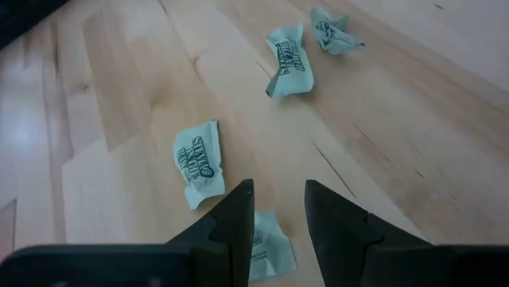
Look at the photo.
In the tool frame, the up-or-down offset from the tool line to the packet at <269, 249> is 1.2 inches down.
